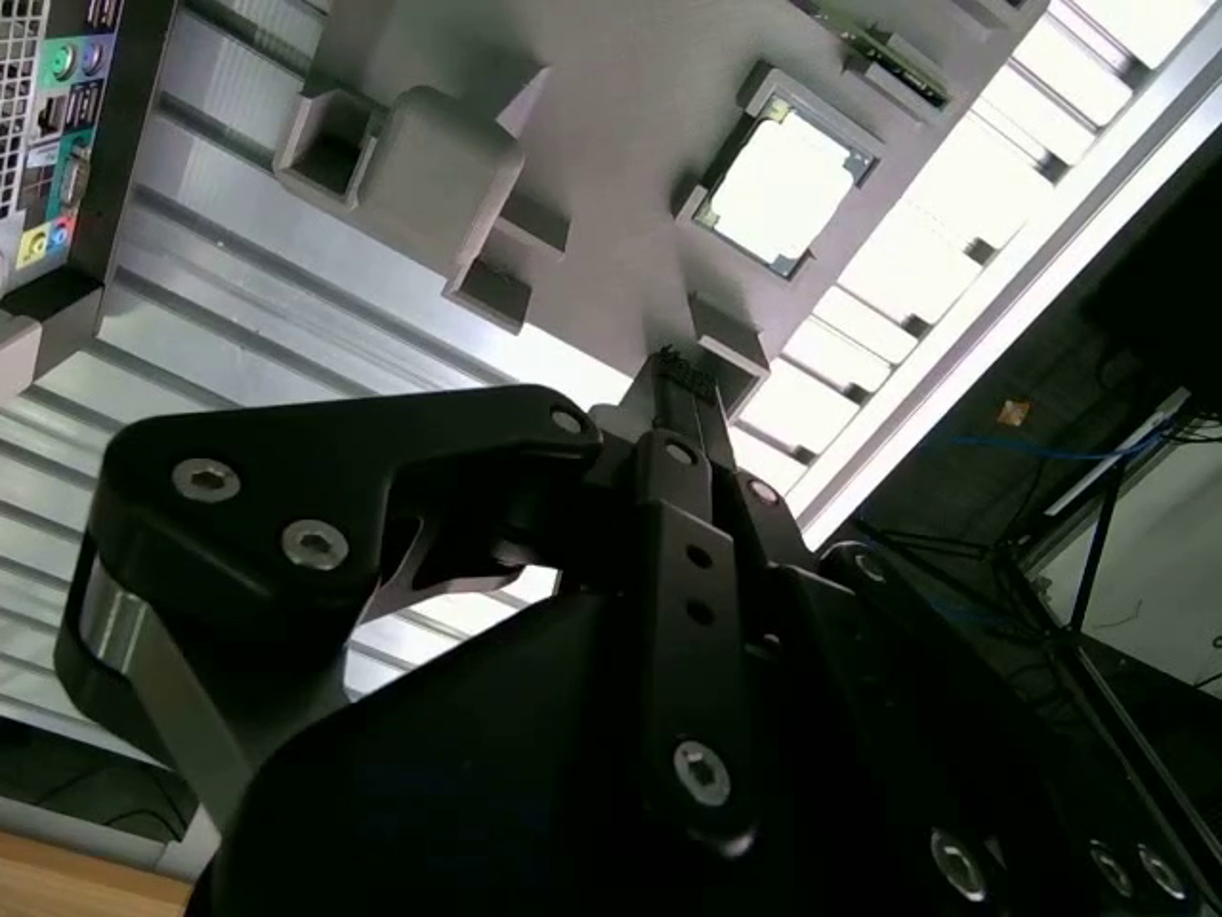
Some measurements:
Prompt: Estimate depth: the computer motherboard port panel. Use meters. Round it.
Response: approximately 0.25 m

